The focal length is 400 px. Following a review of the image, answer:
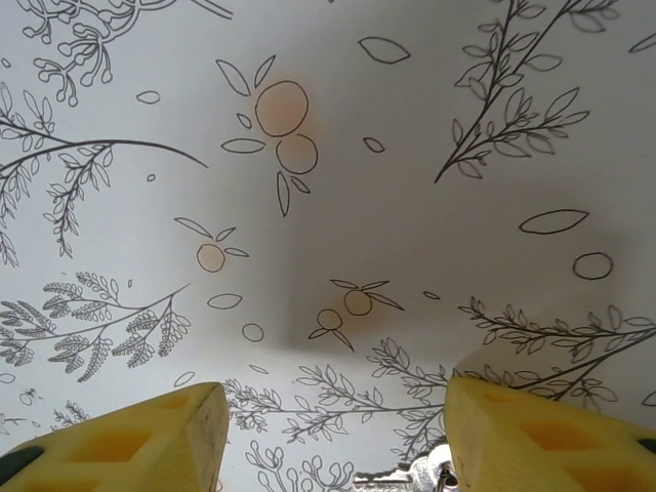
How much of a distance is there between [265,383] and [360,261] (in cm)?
4.7

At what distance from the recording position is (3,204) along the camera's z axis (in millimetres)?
126

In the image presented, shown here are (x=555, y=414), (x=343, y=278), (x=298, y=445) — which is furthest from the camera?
(x=298, y=445)

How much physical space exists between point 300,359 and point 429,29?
8.0 cm

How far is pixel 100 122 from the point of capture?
103 mm

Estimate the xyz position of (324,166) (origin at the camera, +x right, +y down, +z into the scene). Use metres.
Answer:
(-0.001, -0.017, 0.086)

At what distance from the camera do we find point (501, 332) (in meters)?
0.084

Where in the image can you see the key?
[410,479]

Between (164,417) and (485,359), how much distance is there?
0.066m

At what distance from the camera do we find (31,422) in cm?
15.9

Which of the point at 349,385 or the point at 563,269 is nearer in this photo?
the point at 563,269

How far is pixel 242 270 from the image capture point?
10.2cm

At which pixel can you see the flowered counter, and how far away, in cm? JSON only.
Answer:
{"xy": [410, 205], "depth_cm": 8.2}

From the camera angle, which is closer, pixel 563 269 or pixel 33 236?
pixel 563 269

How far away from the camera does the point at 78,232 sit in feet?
0.386

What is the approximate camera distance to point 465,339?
0.087 meters

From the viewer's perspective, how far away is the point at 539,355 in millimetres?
82

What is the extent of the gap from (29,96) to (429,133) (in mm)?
108

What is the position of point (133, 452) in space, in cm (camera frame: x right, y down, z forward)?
(-3.6, 3.7, 7.1)
